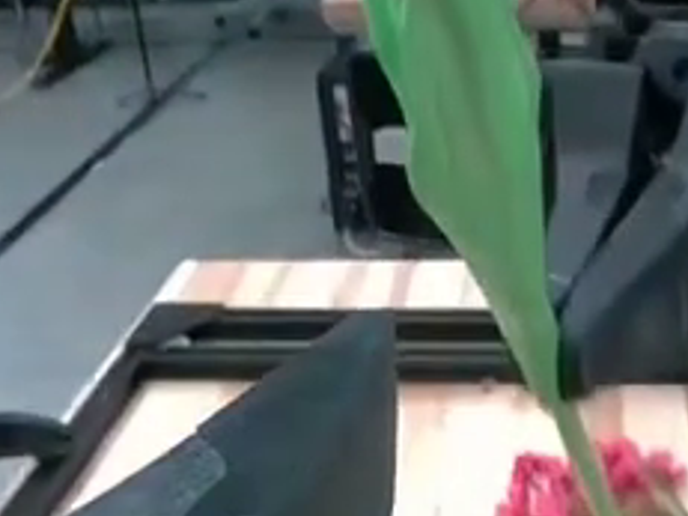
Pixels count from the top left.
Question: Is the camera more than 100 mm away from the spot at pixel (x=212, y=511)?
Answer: No.

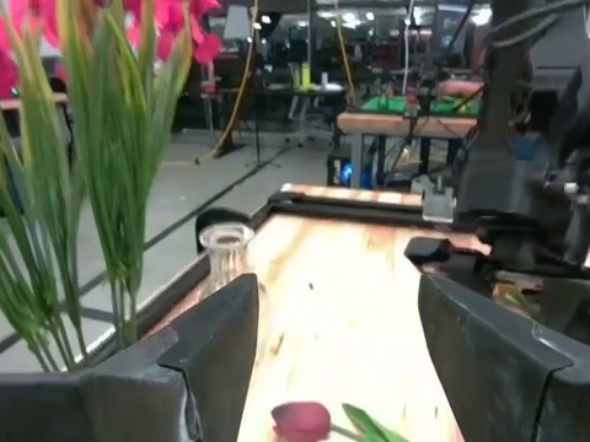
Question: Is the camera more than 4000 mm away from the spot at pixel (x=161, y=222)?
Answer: No.

